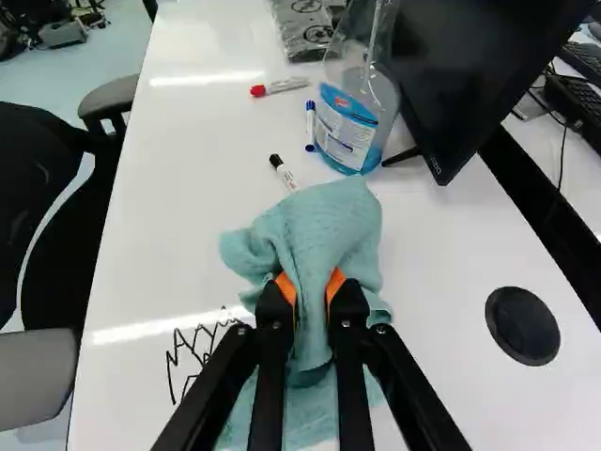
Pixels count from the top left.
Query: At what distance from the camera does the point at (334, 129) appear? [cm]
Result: Roughly 30.6cm from the viewpoint.
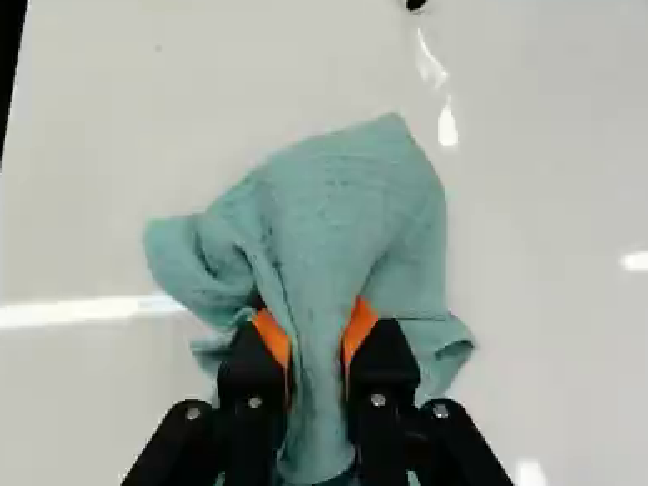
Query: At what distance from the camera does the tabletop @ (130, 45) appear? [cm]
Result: Roughly 26.3cm from the viewpoint.
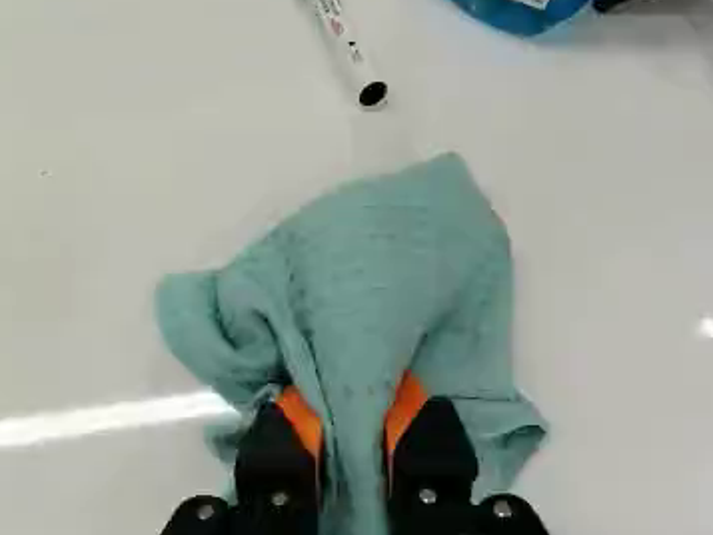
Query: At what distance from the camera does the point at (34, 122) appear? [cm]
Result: Roughly 26.5cm from the viewpoint.
